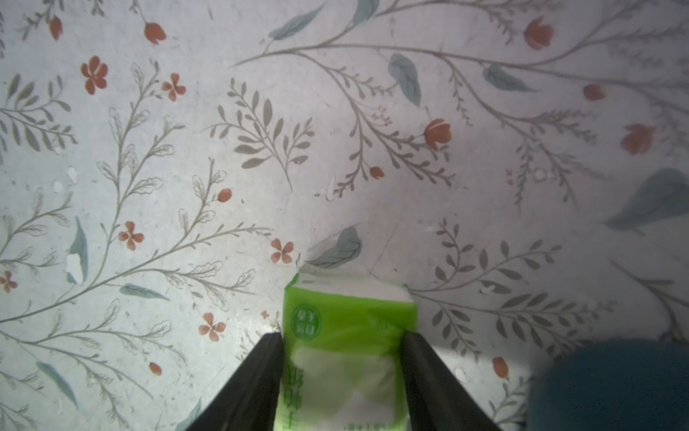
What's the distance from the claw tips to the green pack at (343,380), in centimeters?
Close to 1.0 cm.
